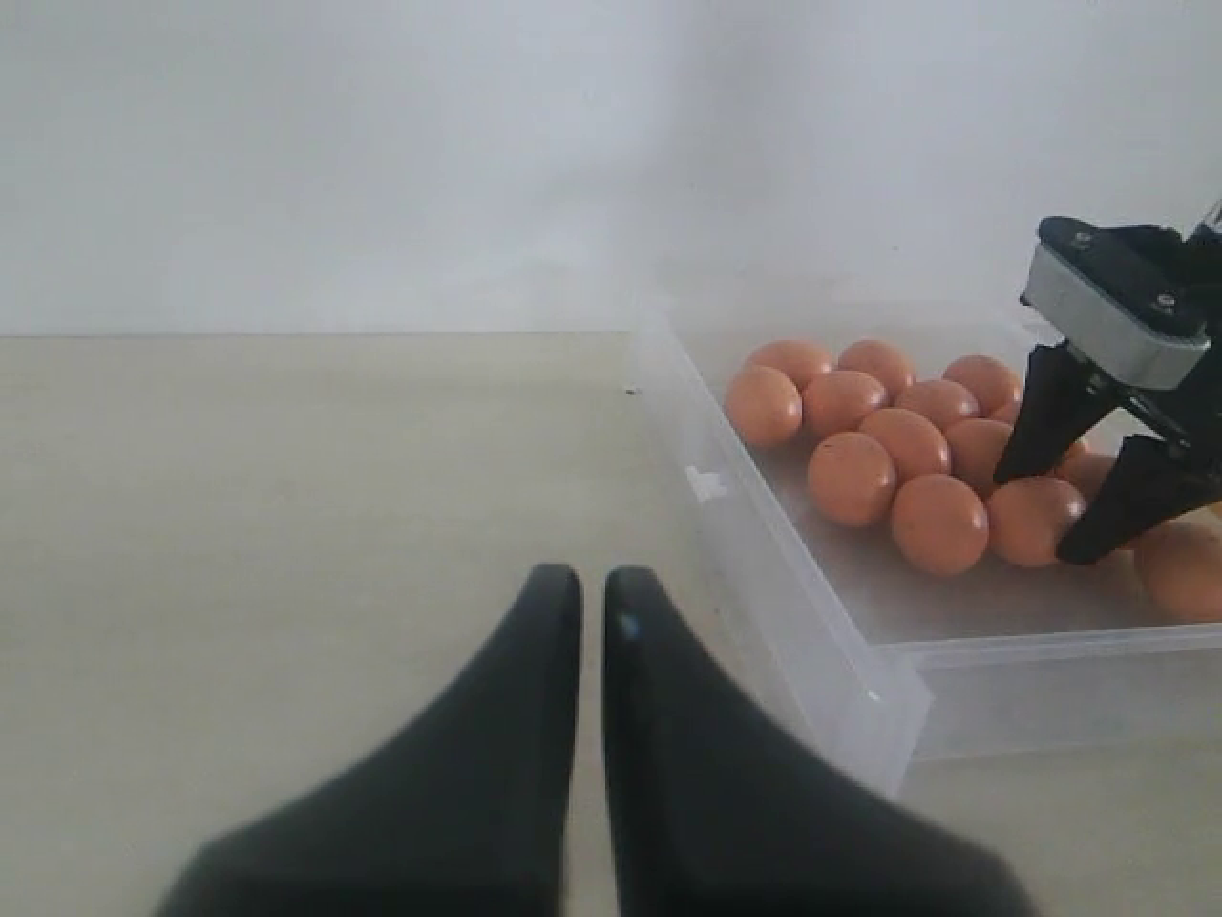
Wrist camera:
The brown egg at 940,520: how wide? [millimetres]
41 millimeters

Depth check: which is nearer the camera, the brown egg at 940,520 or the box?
The box

